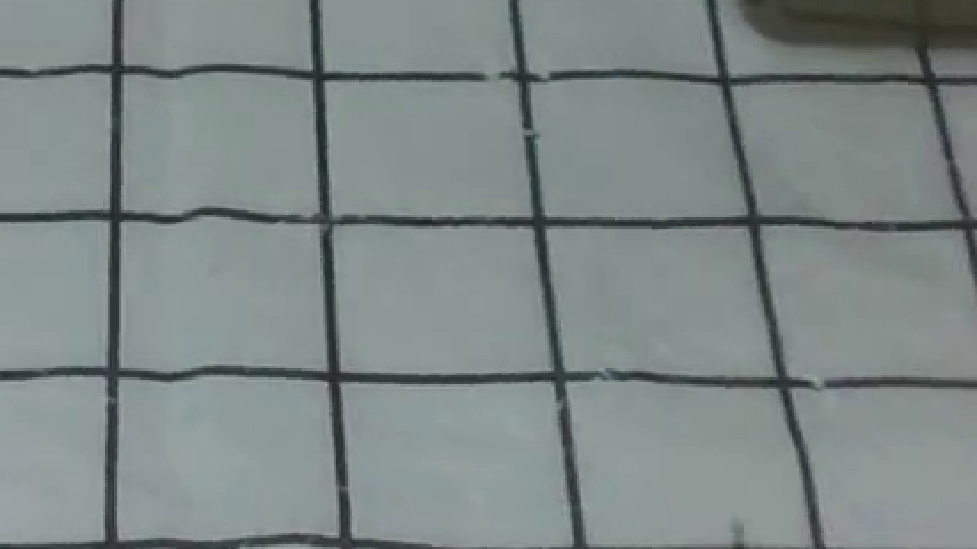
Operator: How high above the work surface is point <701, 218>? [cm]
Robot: 0.0 cm.
